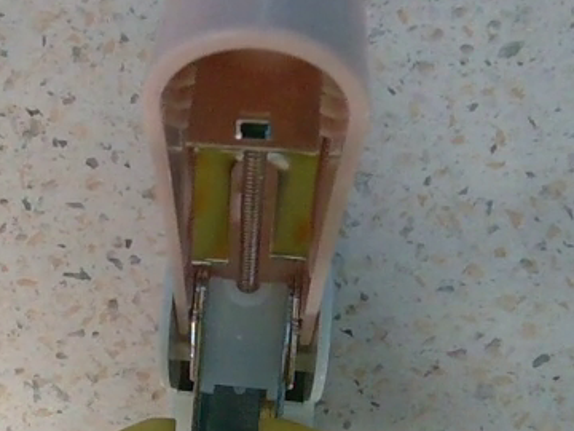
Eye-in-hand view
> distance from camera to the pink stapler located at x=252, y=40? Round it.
0.05 m
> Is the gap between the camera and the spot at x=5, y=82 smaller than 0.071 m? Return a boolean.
false
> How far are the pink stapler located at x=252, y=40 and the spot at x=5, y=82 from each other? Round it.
0.09 m
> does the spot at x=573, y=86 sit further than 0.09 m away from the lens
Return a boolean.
true
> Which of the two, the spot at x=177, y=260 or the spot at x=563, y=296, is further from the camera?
the spot at x=563, y=296
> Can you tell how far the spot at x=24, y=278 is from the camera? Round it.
0.12 m
